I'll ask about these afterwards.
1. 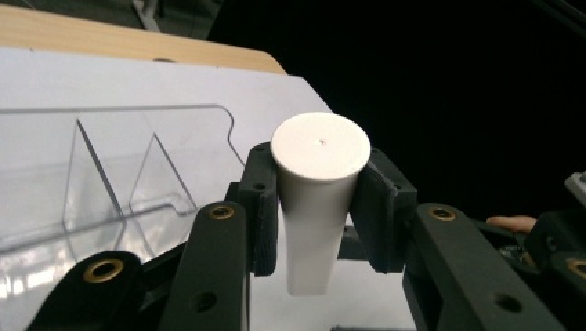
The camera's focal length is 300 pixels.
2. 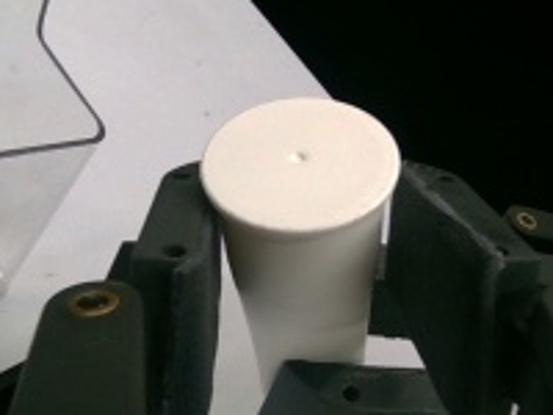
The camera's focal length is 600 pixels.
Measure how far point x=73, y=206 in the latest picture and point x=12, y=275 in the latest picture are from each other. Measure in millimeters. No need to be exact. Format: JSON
{"value_mm": 63}
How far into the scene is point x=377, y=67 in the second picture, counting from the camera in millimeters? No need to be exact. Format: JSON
{"value_mm": 986}
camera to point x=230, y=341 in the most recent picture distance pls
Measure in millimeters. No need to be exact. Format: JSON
{"value_mm": 271}
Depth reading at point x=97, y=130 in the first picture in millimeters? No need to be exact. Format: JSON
{"value_mm": 154}
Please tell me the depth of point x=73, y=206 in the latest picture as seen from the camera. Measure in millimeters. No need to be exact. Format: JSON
{"value_mm": 266}
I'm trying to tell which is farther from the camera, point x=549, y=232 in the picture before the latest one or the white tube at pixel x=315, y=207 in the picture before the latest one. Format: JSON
{"value": "point x=549, y=232 in the picture before the latest one"}
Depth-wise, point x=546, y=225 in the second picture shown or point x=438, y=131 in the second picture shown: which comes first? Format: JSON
{"value": "point x=546, y=225 in the second picture shown"}
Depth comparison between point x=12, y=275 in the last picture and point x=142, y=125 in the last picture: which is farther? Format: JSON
{"value": "point x=142, y=125 in the last picture"}
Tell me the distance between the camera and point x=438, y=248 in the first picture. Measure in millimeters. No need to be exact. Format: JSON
{"value_mm": 60}
